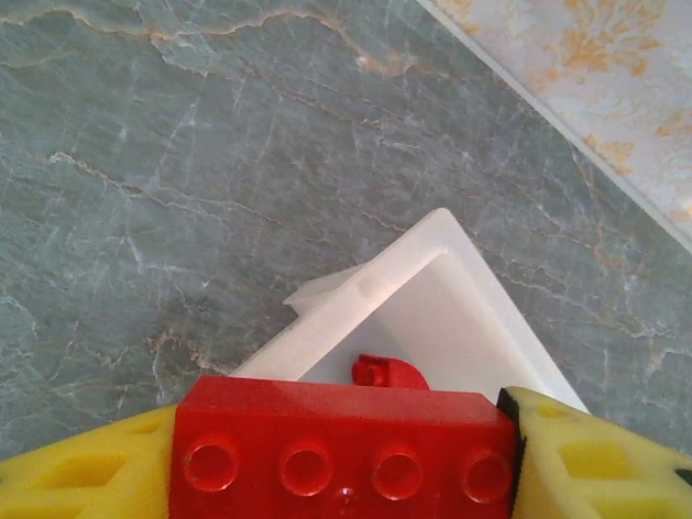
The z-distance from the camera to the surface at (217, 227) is 181 mm.
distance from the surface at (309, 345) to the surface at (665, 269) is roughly 272 mm
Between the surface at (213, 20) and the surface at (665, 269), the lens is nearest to the surface at (213, 20).
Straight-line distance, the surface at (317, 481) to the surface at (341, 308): 53 mm.
